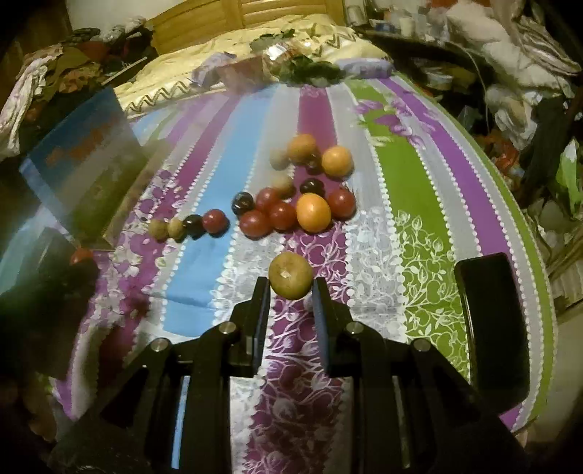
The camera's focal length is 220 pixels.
How far is the tan fruit located at (290, 275) from where the picture was taken (centimeters)? Roughly is fine. Leave out the unit. Answer: 11
How far is the point at (110, 269) from where the picture was taken (centimeters)? Roughly is fine. Leave out the unit. Answer: 23
How far is the point at (199, 170) from where the picture was taken (centimeters)? Roughly is fine. Leave out the unit. Answer: 32
How far is the point at (435, 282) from where the picture was taken (centimeters)? Roughly is fine. Leave out the unit. Answer: 16
How far is the point at (242, 233) from where the picture was taken (centimeters)? Roughly is fine. Leave out the unit. Answer: 24
How far is the point at (357, 201) from where the picture was taken (centimeters)? Roughly is fine. Leave out the unit. Answer: 23
From the camera's point of view, which is nearer: the point at (242, 362) or the point at (285, 112)? Answer: point at (242, 362)
How far off is the point at (242, 362) from the tan fruit located at (290, 275) (centimeters)? Roughly is fine. Leave out the unit. Answer: 6
